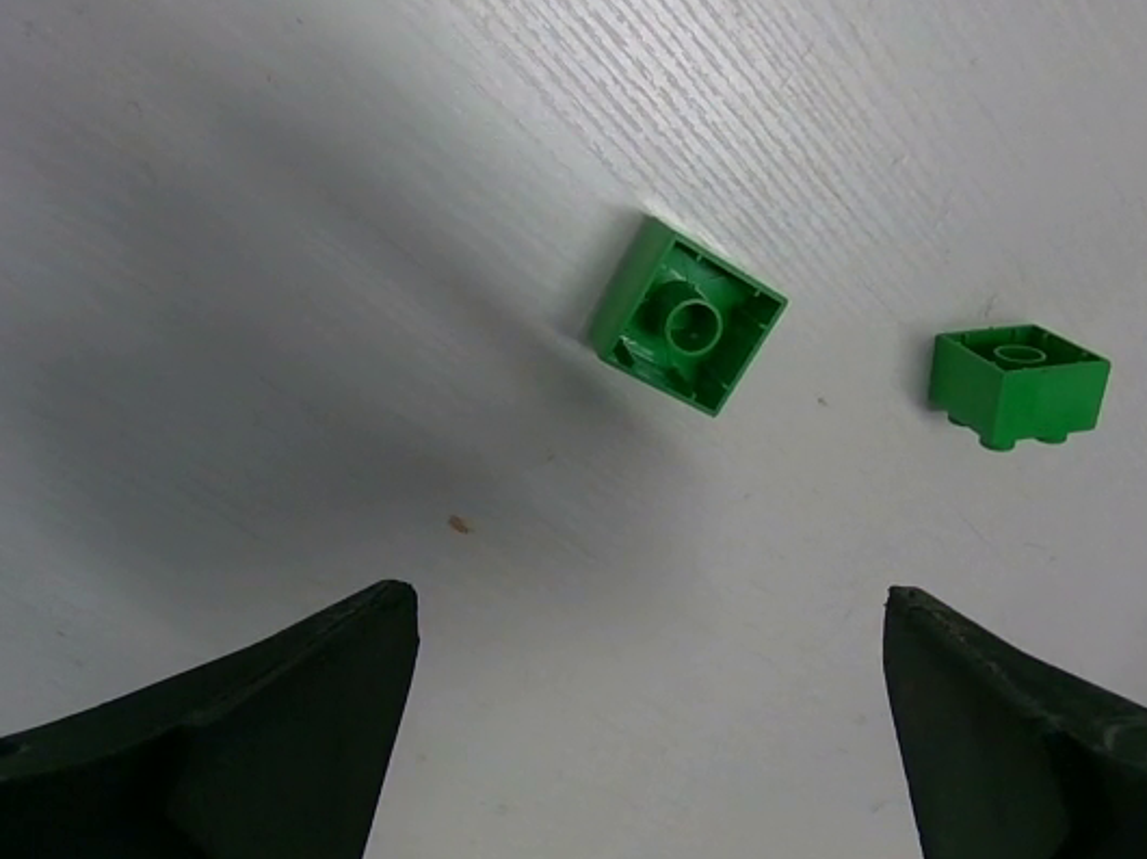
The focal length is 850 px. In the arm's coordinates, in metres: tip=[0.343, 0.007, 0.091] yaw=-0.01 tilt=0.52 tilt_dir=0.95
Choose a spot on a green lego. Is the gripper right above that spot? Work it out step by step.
Green lego: pixel (680, 321)
Where the gripper would land: (561, 442)
Error right in the picture: about 0.027 m
Error up in the picture: about 0.032 m
Picture right, in the arm's axes = (cos(yaw), sin(yaw)) = (cos(-0.01), sin(-0.01)) = (1.000, -0.010)
Picture up, in the arm's axes = (-sin(yaw), cos(yaw)) = (0.010, 1.000)
Move = error right * picture right + error up * picture up = 0.027 * (1.000, -0.010) + 0.032 * (0.010, 1.000) = (0.027, 0.032) m
Target = tip + move = (0.343, 0.007) + (0.027, 0.032) = (0.370, 0.039) m
Distance to move = sqrt(0.027^2 + 0.032^2) = 0.042 m
Lined up (within 0.02 m)? 0.042 >= 0.02, so no
